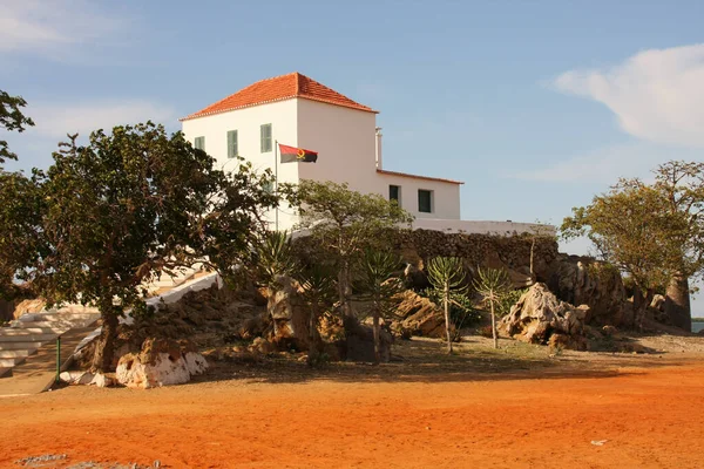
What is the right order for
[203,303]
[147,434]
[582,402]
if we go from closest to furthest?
[147,434] < [582,402] < [203,303]

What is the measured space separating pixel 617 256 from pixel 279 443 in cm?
2454

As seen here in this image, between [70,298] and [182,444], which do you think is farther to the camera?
[70,298]

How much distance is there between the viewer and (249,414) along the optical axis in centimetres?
1365

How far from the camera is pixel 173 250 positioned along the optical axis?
60.5 feet

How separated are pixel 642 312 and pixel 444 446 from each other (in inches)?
970

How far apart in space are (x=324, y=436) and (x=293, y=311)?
9.30m

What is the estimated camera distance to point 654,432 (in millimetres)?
12297

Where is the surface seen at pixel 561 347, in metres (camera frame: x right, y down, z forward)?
(6.62, 3.58, 25.53)

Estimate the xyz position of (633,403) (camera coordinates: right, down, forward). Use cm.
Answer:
(529, 319, 1520)

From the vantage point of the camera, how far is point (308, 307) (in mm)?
20953

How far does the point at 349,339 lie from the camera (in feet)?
71.3

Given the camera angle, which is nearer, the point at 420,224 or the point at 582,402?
the point at 582,402

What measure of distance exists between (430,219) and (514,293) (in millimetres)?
5124

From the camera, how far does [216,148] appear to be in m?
37.3

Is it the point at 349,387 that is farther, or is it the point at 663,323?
the point at 663,323

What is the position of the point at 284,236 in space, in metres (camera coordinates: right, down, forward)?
(-1.87, 0.05, 22.42)

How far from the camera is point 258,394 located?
16000 millimetres

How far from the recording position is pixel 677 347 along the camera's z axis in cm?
2994

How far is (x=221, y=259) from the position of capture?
1833cm

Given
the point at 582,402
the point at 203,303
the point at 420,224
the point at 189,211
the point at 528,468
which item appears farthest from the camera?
the point at 420,224

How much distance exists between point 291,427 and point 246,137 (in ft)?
81.8

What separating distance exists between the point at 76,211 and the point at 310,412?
676cm
